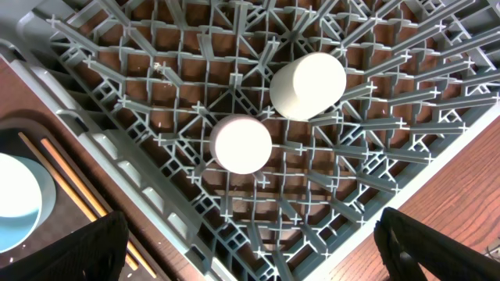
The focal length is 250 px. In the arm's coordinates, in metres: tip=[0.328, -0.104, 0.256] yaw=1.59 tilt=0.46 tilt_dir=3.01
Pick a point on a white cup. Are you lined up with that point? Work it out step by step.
White cup: pixel (308, 83)
Going straight down, the gripper lands at: (235, 169)
Gap right in the image ≈ 0.071 m
Gap up in the image ≈ 0.097 m
Image right, in the arm's axes = (cos(yaw), sin(yaw)) = (cos(1.59), sin(1.59)) = (-0.019, 1.000)
Image up, in the arm's axes = (-sin(yaw), cos(yaw)) = (-1.000, -0.019)
Move = gap right · image right + gap up · image up = 0.071 · (-0.019, 1.000) + 0.097 · (-1.000, -0.019) = (-0.098, 0.069) m
New position = tip + move = (0.328, -0.104) + (-0.098, 0.069) = (0.230, -0.035) m
Length of the move = √((-0.098)² + 0.069²) = 0.120 m
Lined up (within 0.02 m)? 0.120 ≥ 0.02, so no
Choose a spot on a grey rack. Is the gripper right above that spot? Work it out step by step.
Grey rack: pixel (443, 58)
Going straight down, the gripper lands at: (235, 169)
Gap right in the image ≈ 0.299 m
Gap up in the image ≈ 0.160 m
Image right, in the arm's axes = (cos(yaw), sin(yaw)) = (cos(1.59), sin(1.59)) = (-0.019, 1.000)
Image up, in the arm's axes = (-sin(yaw), cos(yaw)) = (-1.000, -0.019)
Move = gap right · image right + gap up · image up = 0.299 · (-0.019, 1.000) + 0.160 · (-1.000, -0.019) = (-0.166, 0.296) m
New position = tip + move = (0.328, -0.104) + (-0.166, 0.296) = (0.162, 0.192) m
Length of the move = √((-0.166)² + 0.296²) = 0.339 m
Lined up (within 0.02 m)? 0.339 ≥ 0.02, so no
